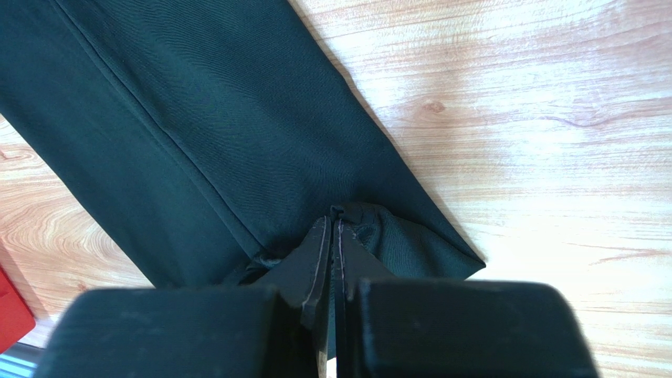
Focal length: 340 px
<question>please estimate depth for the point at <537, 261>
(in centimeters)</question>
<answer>Approximately 16.8 centimeters.</answer>
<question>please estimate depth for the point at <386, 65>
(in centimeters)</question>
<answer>Approximately 15.3 centimeters.</answer>
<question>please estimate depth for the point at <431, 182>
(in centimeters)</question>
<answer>Approximately 17.0 centimeters.</answer>
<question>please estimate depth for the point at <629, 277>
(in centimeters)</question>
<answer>Approximately 15.7 centimeters.</answer>
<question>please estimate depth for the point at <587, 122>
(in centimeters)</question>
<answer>Approximately 13.7 centimeters.</answer>
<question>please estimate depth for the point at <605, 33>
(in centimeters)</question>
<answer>Approximately 12.3 centimeters.</answer>
